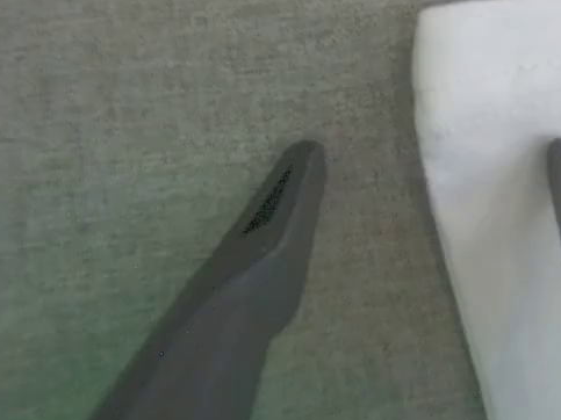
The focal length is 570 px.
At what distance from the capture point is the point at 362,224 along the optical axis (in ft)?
0.412

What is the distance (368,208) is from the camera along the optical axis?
12.6cm

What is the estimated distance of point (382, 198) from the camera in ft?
0.410

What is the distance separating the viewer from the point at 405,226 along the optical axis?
0.126 meters
